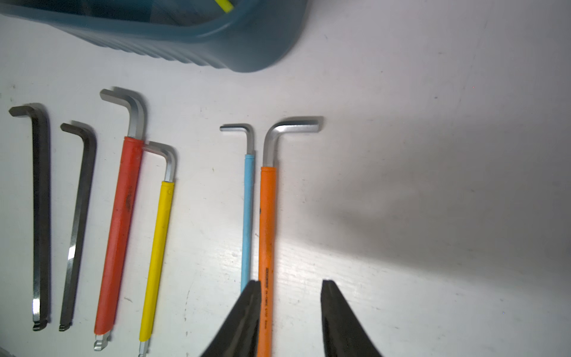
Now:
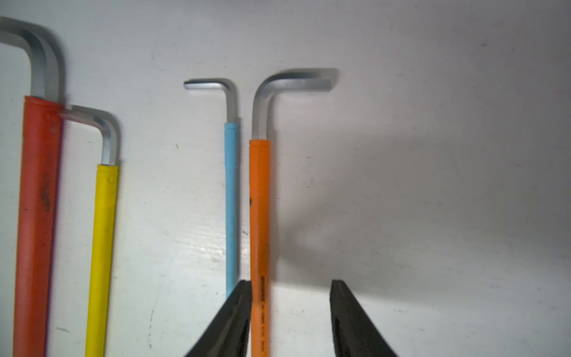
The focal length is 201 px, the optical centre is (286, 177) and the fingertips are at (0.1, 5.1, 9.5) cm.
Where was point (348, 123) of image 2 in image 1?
[333, 155]
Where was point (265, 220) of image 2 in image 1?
[270, 225]
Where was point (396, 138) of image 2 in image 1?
[370, 167]
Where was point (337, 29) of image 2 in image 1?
[324, 89]
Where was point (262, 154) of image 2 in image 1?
[270, 177]
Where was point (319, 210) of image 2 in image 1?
[311, 220]
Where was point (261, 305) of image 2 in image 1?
[265, 290]
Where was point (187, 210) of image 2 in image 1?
[217, 216]
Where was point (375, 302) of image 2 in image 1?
[356, 299]
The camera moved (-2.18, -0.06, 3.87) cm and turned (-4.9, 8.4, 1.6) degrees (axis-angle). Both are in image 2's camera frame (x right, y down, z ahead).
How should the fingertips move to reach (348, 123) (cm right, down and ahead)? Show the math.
Same point in image 1: (333, 155)
Lens distortion: small
Corrected for the turn = (333, 155) rotated by (4.9, -8.4, -1.6) degrees = (302, 137)
Parallax in x = 302 − 348 = -46 px
Pixels from centre = 302 − 286 = 16 px
Depth = (focal length × move right − pixels from centre × move ahead) / parallax = (201 × (-2.18) − 16 × 3.87) / (-46) = (-438.18 − 61.92) / (-46) = -500.1 / (-46) = 10.9 cm
Right of the camera = (x − centre x) × depth / focal length = (348 − 286) × 10.9 / 201 = 3.4 cm
Down from the camera = (y − centre y) × depth / focal length = (123 − 177) × 10.9 / 201 = -2.9 cm
Offset = (right, down, depth) − fingertips = (3.4, -2.9, 10.9) − (0.1, 5.1, 9.5) = (3.3, -8.0, 1.4) cm
Between the fingers? no
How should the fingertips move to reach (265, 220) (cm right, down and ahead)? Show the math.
Same point in image 1: (270, 225)
Lens distortion: small
Corrected for the turn = (270, 225) rotated by (4.9, -8.4, -1.6) degrees = (241, 209)
Parallax in x = 241 − 265 = -24 px
Pixels from centre = 241 − 286 = -45 px
Depth = (focal length × move right − pixels from centre × move ahead) / parallax = (201 × (-2.18) − (-45) × 3.87) / (-24) = (-438.18 − (-174.15)) / (-24) = -264.03 / (-24) = 11.0 cm
Right of the camera ≈ -1.2 cm
Down from the camera ≈ 2.2 cm
Offset = (right, down, depth) − fingertips = (-1.2, 2.2, 11.0) − (0.1, 5.1, 9.5) = (-1.3, -2.9, 1.5) cm
Between the fingers? no
